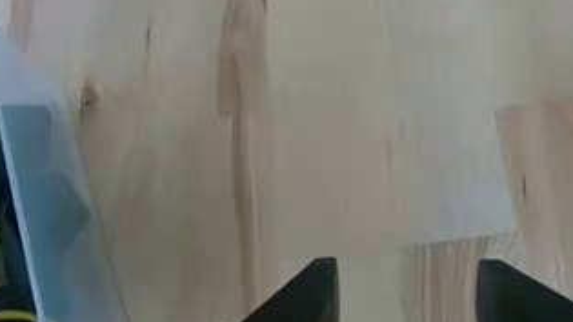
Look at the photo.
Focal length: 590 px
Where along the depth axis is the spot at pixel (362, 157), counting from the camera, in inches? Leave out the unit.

8.8

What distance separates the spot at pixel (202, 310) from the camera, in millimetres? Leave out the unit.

220

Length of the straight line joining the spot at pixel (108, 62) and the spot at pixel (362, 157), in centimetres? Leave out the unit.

13.0

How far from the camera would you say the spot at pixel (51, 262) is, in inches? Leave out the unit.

9.4

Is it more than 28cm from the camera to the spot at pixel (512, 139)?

no

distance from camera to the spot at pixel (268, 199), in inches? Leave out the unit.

9.0

